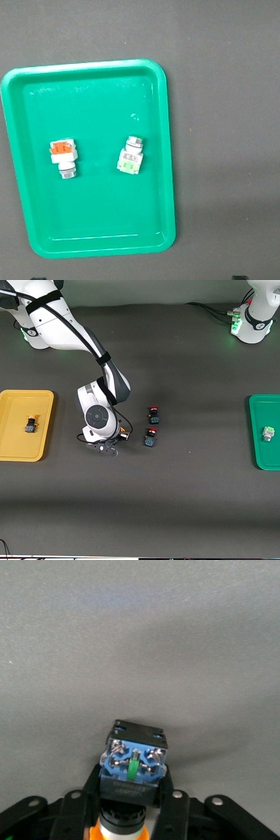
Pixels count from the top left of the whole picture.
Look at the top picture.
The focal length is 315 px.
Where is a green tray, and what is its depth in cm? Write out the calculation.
Location: (94, 212)
Endpoints: (82, 63), (96, 256)
Span in pixels = √((96 - 82)² + (256 - 63)²) = 194 px
Real span ≈ 33.2 cm
Depth = focal length · real span / span in pixels = 315 · 33.2 / 194 = 53.9 cm
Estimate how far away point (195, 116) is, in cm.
53.4
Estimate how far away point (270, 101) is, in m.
0.528
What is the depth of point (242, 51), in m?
0.506
